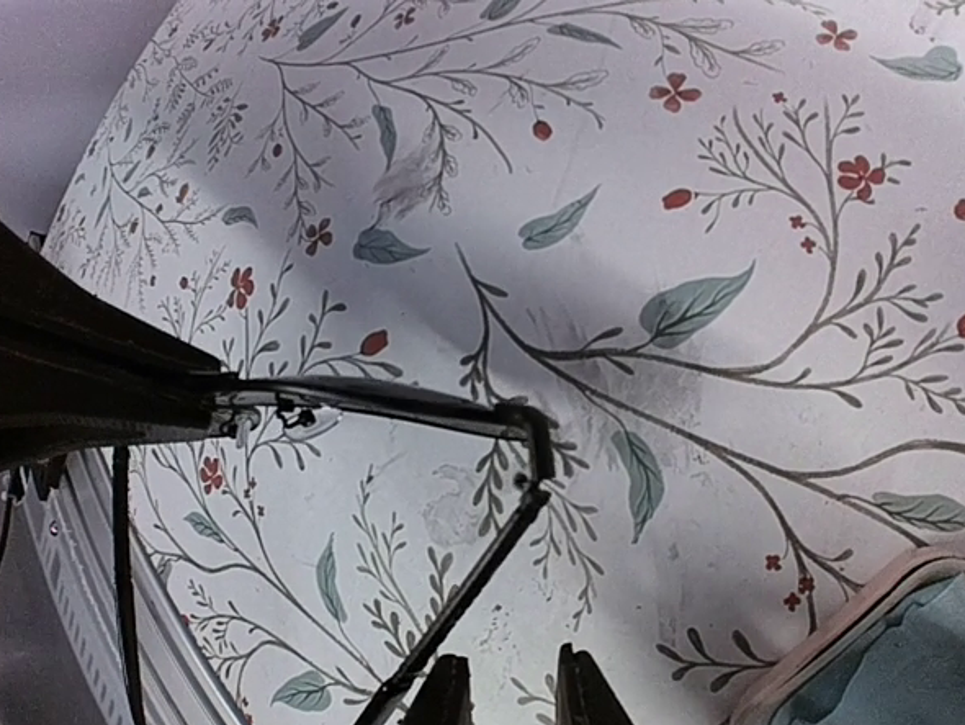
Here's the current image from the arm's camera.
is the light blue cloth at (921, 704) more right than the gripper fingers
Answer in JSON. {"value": true}
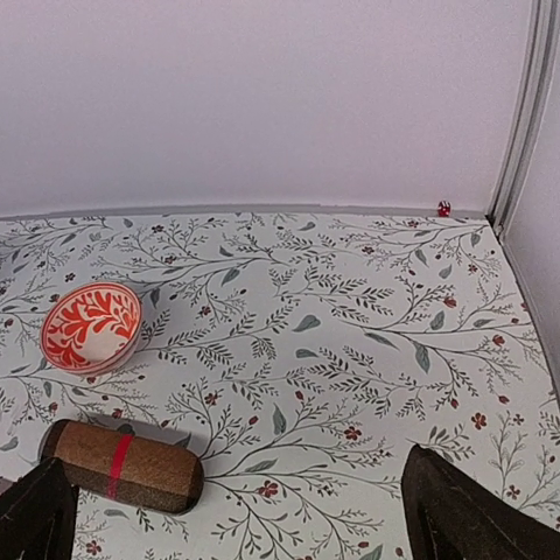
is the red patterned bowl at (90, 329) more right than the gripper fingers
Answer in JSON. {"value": false}
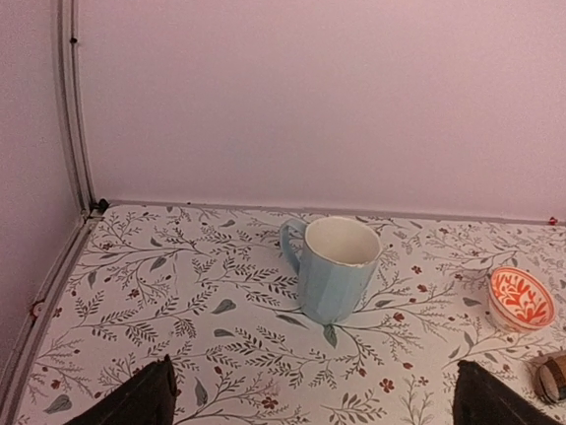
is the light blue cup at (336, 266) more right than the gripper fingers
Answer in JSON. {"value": true}
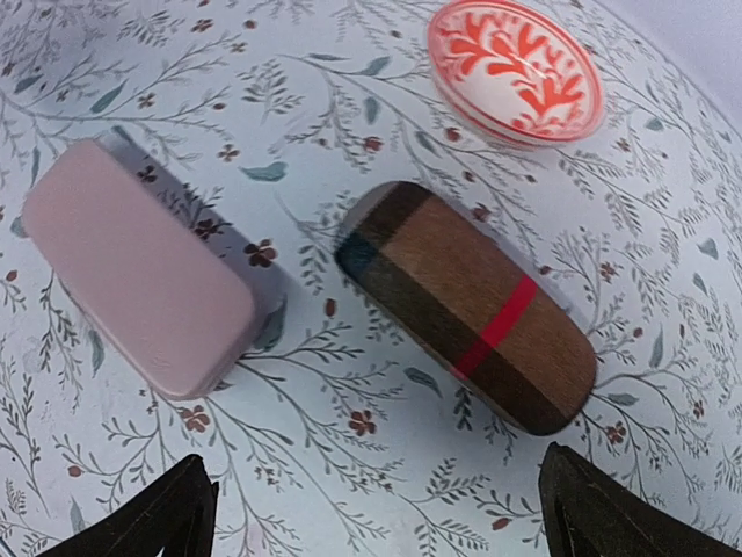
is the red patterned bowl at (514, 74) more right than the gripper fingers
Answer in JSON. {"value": true}
